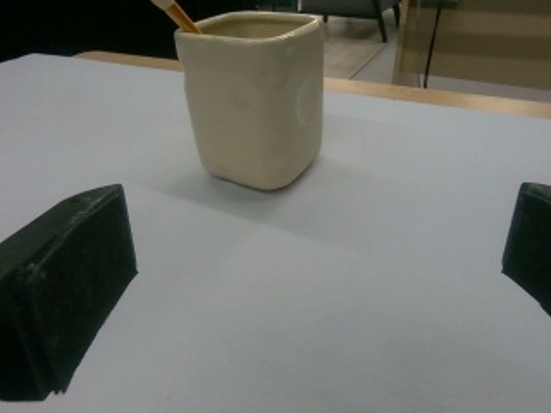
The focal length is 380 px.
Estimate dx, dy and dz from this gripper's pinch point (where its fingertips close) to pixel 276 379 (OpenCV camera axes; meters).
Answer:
(-0.013, 0.070, 0.054)

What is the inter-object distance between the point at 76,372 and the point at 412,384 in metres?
0.15

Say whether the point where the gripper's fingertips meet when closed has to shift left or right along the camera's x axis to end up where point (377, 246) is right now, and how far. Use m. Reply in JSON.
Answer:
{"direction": "right", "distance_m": 0.048}

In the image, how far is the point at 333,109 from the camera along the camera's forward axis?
15.52 inches

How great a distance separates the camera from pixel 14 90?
0.51 m

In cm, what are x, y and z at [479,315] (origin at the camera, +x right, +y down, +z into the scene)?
(10.1, 5.4, 18.0)

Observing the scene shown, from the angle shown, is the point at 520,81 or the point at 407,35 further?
the point at 407,35

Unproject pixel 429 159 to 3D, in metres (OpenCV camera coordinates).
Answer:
(0.126, -0.039, 0.301)

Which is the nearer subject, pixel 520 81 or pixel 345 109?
pixel 345 109

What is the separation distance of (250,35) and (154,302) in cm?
20.7

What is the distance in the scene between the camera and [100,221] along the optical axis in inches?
3.02

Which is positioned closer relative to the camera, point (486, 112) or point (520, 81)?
point (486, 112)

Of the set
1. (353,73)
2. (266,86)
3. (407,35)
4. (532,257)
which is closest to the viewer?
(532,257)

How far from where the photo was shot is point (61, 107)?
0.45 meters

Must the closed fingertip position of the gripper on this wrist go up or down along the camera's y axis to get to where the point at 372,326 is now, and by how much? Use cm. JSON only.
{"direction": "down", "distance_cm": 5.3}

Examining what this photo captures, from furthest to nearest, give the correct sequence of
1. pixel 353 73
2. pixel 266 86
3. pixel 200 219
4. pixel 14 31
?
pixel 353 73 → pixel 14 31 → pixel 200 219 → pixel 266 86

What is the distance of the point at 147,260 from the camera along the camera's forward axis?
0.767 ft

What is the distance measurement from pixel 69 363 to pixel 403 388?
0.451 feet

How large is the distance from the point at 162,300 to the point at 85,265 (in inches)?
5.69

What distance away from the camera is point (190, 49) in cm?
23.5

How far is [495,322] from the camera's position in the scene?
176 mm

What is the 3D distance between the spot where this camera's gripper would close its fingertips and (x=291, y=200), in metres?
0.16

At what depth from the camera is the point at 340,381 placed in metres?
0.16

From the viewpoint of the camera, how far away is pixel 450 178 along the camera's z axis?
277 millimetres

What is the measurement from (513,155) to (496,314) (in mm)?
171

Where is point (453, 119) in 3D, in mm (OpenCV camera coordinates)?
(174, -85, 357)

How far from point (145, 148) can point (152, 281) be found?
171 millimetres
